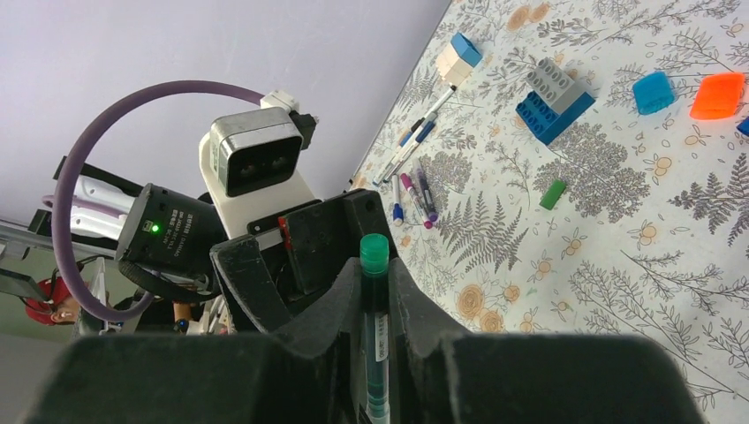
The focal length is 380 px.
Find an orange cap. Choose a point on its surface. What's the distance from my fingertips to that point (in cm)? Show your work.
Where the fingertips would meet: pixel (376, 263), depth: about 14.9 cm
Orange cap: pixel (717, 94), depth: about 28.5 cm
Ahead = object depth - fingertip depth = 28.5 - 14.9 = 13.6 cm
Right of the fingertips: about 25.7 cm
Down from the fingertips: about -11.0 cm
Distance = sqrt(ahead^2 + right^2 + down^2) = sqrt(13.6^2 + 25.7^2 + (-11.0)^2) = 31.1 cm
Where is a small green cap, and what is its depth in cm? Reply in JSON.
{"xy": [374, 251], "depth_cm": 13.0}
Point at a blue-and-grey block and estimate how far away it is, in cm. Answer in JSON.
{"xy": [555, 102], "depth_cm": 38.3}
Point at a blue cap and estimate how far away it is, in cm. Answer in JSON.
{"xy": [397, 214], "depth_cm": 62.1}
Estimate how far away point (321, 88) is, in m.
0.840
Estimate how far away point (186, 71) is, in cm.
74.6
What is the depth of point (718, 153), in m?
0.282
